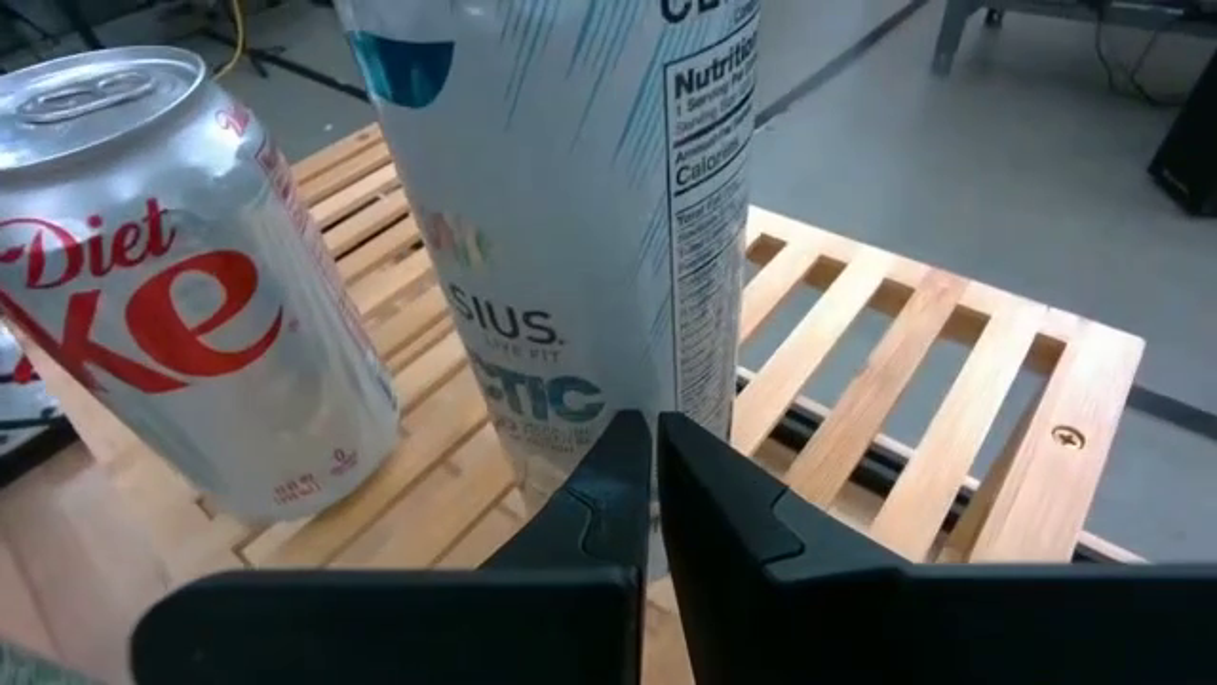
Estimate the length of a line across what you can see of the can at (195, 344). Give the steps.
Real size: about 12.5 cm
Edges: (59, 59), (278, 518)
Size in pixels = sqrt((278 - 59)^2 + (518 - 59)^2) = 509 px
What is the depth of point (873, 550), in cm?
6.1
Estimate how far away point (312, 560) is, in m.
0.182
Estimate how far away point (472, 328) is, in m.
0.110
